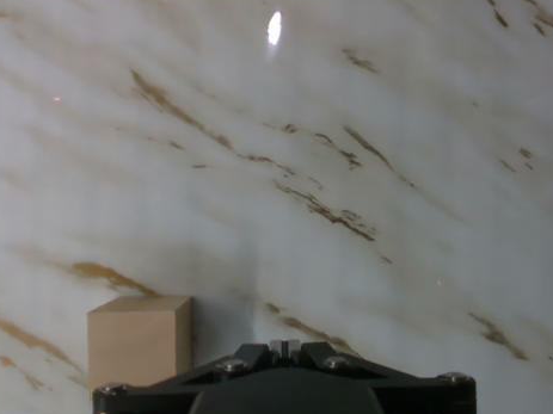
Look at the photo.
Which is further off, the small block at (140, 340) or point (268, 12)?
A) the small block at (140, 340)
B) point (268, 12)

B

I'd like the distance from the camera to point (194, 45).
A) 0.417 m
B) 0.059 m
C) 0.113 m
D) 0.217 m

A

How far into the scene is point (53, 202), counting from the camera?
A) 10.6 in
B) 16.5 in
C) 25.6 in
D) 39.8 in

B

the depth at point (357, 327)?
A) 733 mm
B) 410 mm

B

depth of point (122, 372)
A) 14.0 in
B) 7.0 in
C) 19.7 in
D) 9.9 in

A

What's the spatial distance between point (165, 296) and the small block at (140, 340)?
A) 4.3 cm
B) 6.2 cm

B

